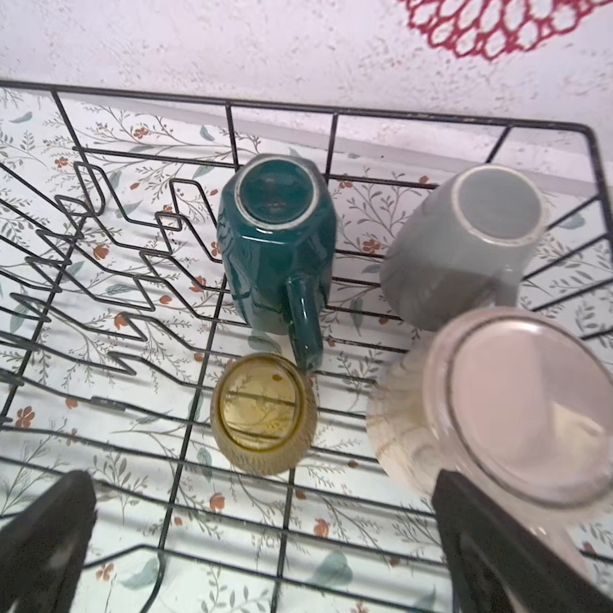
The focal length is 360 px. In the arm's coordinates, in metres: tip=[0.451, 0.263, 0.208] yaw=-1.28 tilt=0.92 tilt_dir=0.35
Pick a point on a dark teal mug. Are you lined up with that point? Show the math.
Dark teal mug: at (278, 217)
Going straight down, the gripper lands at: (285, 482)
Gap right in the picture ≈ 0.001 m
Gap up in the picture ≈ 0.123 m
Picture right, in the arm's axes = (cos(yaw), sin(yaw)) = (cos(-1.28), sin(-1.28)) = (0.287, -0.958)
Picture up, in the arm's axes = (-sin(yaw), cos(yaw)) = (0.958, 0.287)
Move = gap right * picture right + gap up * picture up = 0.001 * (0.287, -0.958) + 0.123 * (0.958, 0.287) = (0.118, 0.034) m
Target = tip + move = (0.451, 0.263) + (0.118, 0.034) = (0.569, 0.297) m
Length of the move = sqrt(0.118^2 + 0.034^2) = 0.123 m
Lined up (within 0.02 m)? 0.123 >= 0.02, so no
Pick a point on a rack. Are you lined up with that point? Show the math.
Rack: at (101, 352)
Going straight down, the gripper lands at: (285, 482)
Gap right in the picture ≈ -0.161 m
Gap up in the picture ≈ 0.095 m
Picture right, in the arm's axes = (cos(yaw), sin(yaw)) = (cos(-1.28), sin(-1.28)) = (0.287, -0.958)
Picture up, in the arm's axes = (-sin(yaw), cos(yaw)) = (0.958, 0.287)
Move = gap right * picture right + gap up * picture up = -0.161 * (0.287, -0.958) + 0.095 * (0.958, 0.287) = (0.045, 0.182) m
Target = tip + move = (0.451, 0.263) + (0.045, 0.182) = (0.496, 0.445) m
Length of the move = sqrt(0.045^2 + 0.182^2) = 0.187 m
Lined up (within 0.02 m)? 0.187 >= 0.02, so no
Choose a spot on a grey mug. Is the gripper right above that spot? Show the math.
Grey mug: at (461, 250)
Going straight down, the gripper lands at: (285, 482)
Gap right in the picture ≈ 0.107 m
Gap up in the picture ≈ 0.115 m
Picture right, in the arm's axes = (cos(yaw), sin(yaw)) = (cos(-1.28), sin(-1.28)) = (0.287, -0.958)
Picture up, in the arm's axes = (-sin(yaw), cos(yaw)) = (0.958, 0.287)
Move = gap right * picture right + gap up * picture up = 0.107 * (0.287, -0.958) + 0.115 * (0.958, 0.287) = (0.141, -0.070) m
Target = tip + move = (0.451, 0.263) + (0.141, -0.070) = (0.592, 0.193) m
Length of the move = sqrt(0.141^2 + (-0.070)^2) = 0.157 m
Lined up (within 0.02 m)? 0.157 >= 0.02, so no
